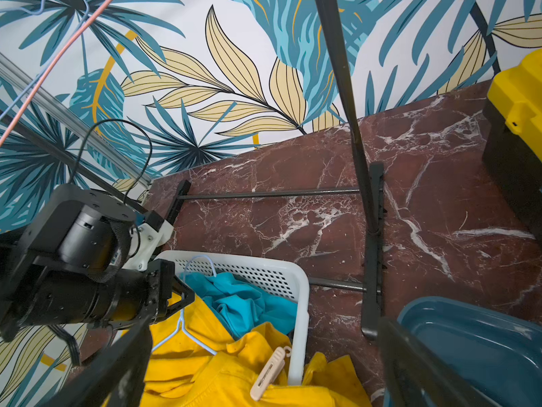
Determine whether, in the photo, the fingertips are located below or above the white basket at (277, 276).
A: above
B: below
B
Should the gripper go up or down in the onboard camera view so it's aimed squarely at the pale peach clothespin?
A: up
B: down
B
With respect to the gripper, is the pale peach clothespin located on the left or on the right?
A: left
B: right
B
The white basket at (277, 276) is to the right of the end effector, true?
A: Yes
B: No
A
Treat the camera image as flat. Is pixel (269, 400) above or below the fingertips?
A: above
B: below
B
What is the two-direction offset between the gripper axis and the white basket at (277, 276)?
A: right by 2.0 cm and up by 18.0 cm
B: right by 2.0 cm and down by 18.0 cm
B
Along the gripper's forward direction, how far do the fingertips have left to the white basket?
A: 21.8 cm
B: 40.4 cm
A
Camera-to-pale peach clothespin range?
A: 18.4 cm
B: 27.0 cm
B
